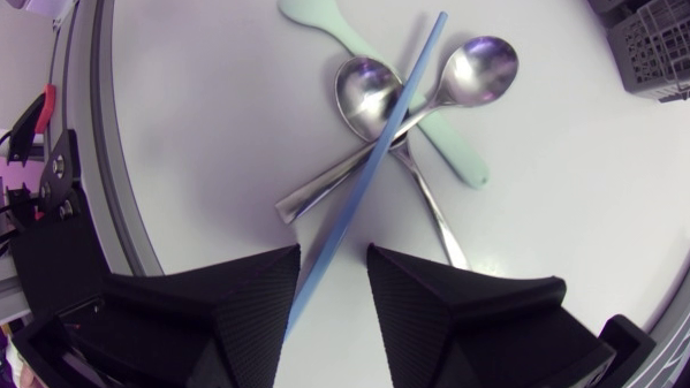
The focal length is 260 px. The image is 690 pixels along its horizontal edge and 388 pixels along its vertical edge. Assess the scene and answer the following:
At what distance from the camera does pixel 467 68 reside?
0.094 m

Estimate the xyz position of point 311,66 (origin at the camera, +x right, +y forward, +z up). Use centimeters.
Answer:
(-1.5, 11.0, 5.9)

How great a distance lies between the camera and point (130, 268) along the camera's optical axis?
108 millimetres

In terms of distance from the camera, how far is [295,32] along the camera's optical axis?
10.9cm

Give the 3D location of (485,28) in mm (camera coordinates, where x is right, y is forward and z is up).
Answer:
(72, 99, 83)

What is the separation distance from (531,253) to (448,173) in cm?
6.5

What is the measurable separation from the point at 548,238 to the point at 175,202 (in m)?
0.204

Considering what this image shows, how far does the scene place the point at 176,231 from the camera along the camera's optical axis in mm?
127

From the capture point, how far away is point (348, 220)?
111 mm

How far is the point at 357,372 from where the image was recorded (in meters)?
0.124

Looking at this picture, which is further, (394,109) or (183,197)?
(183,197)

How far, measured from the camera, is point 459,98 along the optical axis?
10.0 centimetres

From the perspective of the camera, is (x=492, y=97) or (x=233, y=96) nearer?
(x=492, y=97)

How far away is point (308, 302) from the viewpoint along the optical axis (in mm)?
120

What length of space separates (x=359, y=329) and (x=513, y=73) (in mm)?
140

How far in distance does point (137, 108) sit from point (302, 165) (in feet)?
0.400

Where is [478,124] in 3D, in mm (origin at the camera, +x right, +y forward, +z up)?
(61, 105, 31)

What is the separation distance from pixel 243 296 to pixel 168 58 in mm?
152

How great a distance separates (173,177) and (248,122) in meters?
0.056

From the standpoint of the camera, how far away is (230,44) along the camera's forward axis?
0.113 metres
